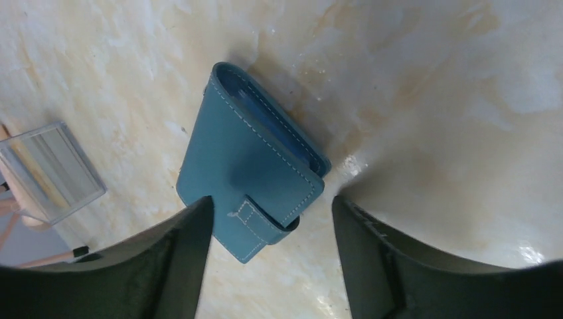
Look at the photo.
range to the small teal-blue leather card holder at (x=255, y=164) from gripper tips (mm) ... 24
